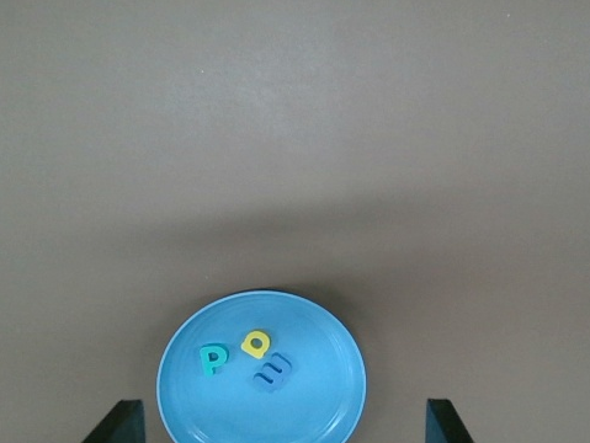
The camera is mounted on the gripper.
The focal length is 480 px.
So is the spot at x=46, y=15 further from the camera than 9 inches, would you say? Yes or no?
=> Yes.
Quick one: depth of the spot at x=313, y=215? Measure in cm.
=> Approx. 45.1 centimetres.
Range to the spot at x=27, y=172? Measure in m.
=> Approx. 0.436 metres.
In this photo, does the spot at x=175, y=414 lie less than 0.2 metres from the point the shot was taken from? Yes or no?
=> No.
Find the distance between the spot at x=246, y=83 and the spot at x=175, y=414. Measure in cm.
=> Approx. 31.9 centimetres.
